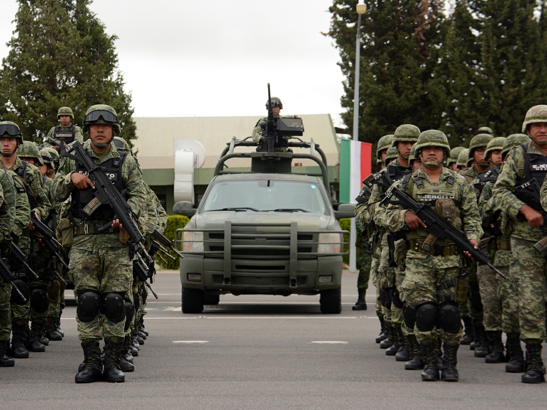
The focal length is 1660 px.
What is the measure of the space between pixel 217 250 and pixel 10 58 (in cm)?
3013

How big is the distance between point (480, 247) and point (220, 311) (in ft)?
29.3

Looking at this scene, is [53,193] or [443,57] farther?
[443,57]

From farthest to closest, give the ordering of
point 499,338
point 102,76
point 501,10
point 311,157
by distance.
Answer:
1. point 501,10
2. point 102,76
3. point 311,157
4. point 499,338

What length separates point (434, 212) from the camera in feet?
46.4

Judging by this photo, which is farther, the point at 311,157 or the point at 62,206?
the point at 311,157

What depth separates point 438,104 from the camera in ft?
210

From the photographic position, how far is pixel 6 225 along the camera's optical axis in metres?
14.5

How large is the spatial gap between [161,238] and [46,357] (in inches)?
77.6

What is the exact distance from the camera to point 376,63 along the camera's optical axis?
67508mm

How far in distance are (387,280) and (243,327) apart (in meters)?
4.60

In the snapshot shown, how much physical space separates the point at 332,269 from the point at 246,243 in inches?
50.2

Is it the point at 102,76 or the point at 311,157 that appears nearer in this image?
the point at 311,157

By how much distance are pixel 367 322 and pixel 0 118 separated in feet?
97.8

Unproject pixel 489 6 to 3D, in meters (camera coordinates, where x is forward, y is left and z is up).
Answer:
(61.86, -8.06, 7.40)

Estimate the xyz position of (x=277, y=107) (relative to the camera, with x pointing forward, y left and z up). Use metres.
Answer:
(29.12, -0.07, 1.71)

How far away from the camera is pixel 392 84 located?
6698cm

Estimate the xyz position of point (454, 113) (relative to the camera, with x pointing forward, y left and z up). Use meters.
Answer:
(64.04, -6.98, 3.52)

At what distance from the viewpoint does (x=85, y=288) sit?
531 inches

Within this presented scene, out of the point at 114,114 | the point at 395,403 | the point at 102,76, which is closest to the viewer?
the point at 395,403

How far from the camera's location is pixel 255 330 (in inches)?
813

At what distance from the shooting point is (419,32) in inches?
2639

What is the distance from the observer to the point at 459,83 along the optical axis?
204 ft
